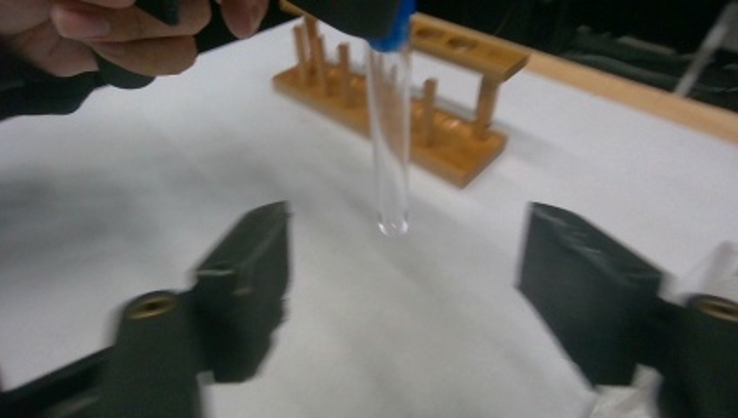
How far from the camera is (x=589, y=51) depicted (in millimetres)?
1806

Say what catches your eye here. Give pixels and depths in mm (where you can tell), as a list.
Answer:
- tube (389, 131)
- wooden rack (453, 145): 311 mm

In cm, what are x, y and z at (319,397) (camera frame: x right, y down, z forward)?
(-2.5, 9.7, 19.3)

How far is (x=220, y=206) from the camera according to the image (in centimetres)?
29.1

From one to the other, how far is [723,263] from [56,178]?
44.8cm

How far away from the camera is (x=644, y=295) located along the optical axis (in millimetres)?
66

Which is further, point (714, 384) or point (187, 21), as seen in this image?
point (187, 21)

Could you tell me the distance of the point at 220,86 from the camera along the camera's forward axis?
0.42 meters

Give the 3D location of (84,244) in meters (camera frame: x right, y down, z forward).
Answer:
(-0.203, 0.026, 0.268)

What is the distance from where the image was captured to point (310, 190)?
0.30 meters

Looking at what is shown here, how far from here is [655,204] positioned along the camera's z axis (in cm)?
27.9

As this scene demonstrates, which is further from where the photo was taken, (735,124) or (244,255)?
(735,124)

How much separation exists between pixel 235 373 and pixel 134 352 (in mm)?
23

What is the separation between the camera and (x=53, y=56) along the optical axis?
0.574 feet

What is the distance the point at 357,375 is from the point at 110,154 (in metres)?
0.30

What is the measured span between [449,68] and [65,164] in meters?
0.40

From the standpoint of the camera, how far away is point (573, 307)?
0.08 metres

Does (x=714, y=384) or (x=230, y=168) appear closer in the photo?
(x=714, y=384)
